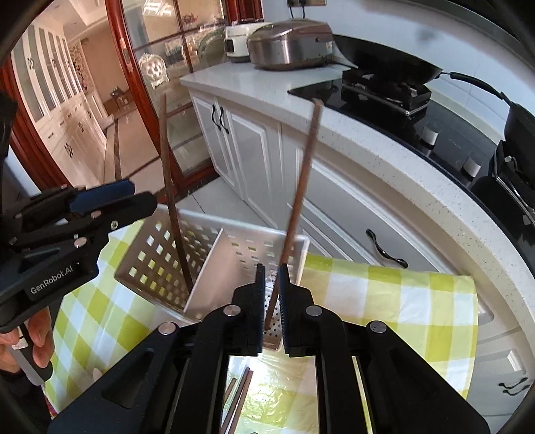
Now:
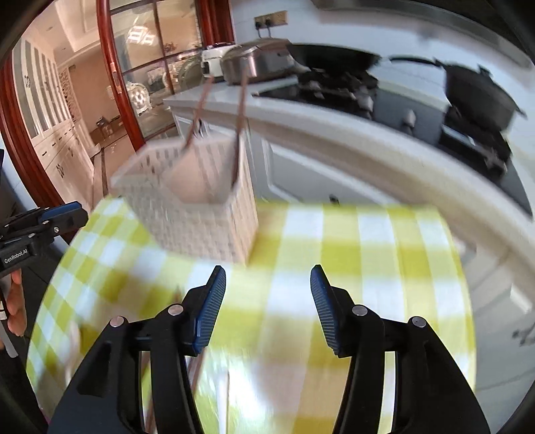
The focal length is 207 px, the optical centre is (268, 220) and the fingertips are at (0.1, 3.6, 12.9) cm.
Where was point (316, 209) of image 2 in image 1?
[361, 274]
